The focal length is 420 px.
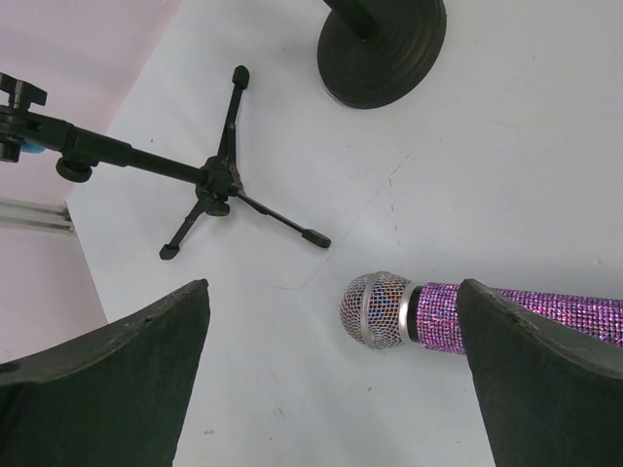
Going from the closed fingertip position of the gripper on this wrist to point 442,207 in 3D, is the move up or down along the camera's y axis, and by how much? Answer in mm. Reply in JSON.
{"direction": "up", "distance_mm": 37}

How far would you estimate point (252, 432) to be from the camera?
0.360 m

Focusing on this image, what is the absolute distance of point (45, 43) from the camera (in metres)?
0.509

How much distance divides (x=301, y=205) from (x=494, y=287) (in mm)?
172

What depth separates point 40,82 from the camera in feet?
1.756

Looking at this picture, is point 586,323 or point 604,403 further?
point 586,323

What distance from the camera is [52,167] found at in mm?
624

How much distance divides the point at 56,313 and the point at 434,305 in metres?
0.518

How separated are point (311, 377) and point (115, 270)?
1.054 ft

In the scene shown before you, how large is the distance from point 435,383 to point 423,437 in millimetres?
36

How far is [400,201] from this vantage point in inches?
11.96

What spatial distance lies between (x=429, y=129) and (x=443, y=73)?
0.042m

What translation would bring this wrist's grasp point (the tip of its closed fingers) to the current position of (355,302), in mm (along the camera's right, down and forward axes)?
(20, 23, 110)

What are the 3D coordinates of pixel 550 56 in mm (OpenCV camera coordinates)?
(151, -111, 253)

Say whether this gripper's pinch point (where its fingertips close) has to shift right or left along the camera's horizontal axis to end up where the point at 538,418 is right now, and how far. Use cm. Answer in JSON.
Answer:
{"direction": "right", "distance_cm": 4.0}

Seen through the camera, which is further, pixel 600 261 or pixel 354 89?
pixel 354 89

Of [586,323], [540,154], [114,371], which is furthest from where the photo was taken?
[540,154]

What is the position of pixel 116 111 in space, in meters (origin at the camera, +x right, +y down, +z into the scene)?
(-0.277, -0.174, 0.612)

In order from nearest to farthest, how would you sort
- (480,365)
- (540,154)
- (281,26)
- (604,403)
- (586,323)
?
(604,403)
(480,365)
(586,323)
(540,154)
(281,26)

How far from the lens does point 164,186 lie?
489 millimetres

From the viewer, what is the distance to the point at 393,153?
12.30 inches

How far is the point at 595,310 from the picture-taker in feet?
0.637

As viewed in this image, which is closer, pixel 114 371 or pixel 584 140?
pixel 114 371

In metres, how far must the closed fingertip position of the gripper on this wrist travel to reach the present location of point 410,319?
0.111

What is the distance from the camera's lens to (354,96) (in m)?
0.328

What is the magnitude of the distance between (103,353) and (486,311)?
0.096 m

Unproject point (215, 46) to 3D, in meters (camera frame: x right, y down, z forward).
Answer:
(-0.106, -0.208, 0.470)
